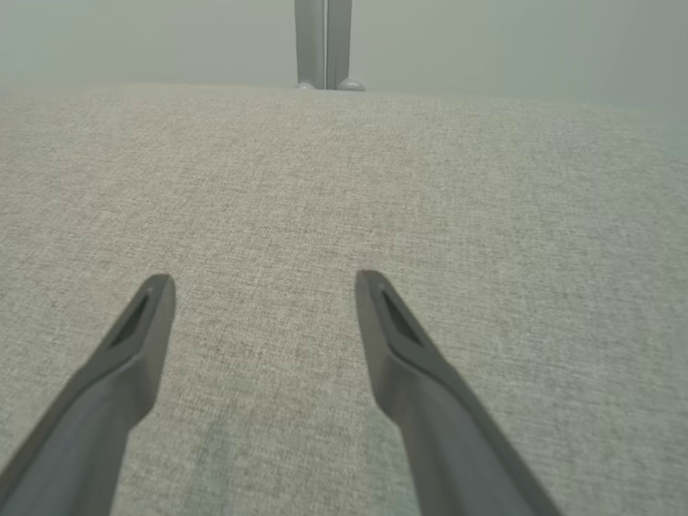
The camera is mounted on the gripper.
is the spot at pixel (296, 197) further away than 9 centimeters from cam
yes
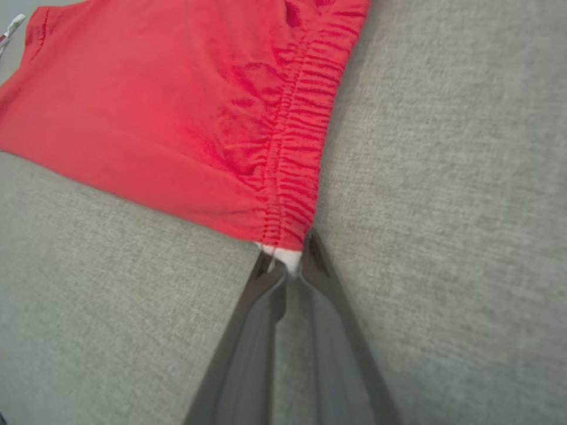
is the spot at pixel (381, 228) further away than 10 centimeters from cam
no
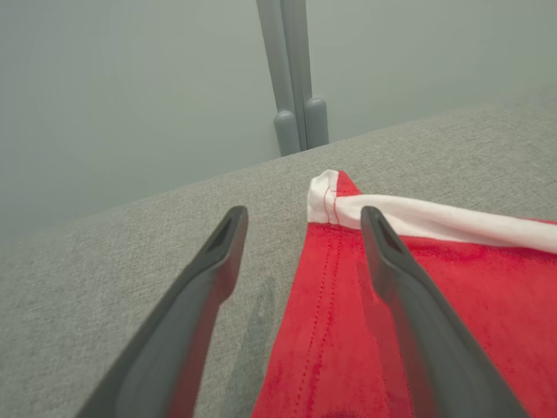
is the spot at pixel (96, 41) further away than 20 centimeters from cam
yes
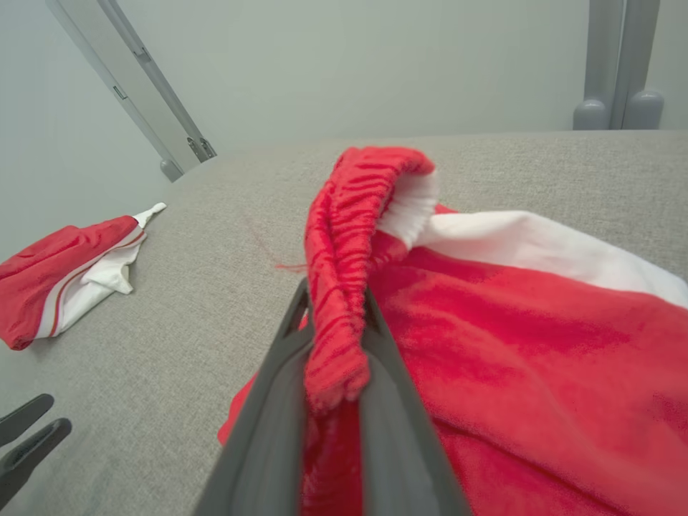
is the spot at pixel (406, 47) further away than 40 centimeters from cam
yes
